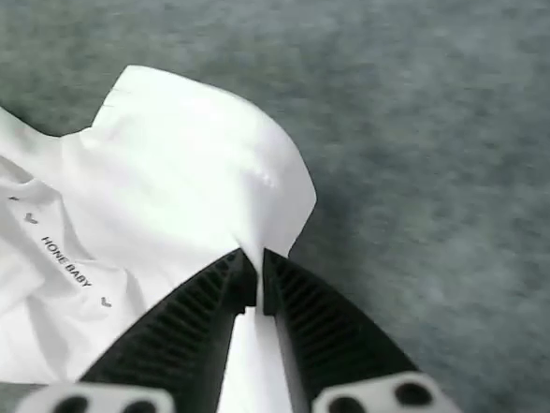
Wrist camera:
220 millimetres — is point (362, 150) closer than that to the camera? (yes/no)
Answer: Yes.
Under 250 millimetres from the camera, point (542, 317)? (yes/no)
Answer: Yes.
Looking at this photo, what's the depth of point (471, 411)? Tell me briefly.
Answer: 194 millimetres, roughly.
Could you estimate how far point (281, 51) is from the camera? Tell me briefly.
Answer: Depth: 172 millimetres.
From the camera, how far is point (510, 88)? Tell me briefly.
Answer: Approximately 163 millimetres.
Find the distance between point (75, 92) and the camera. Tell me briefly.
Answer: The camera is 187 millimetres from point (75, 92).
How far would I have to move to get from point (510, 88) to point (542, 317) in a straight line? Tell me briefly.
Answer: Straight line: 97 millimetres.
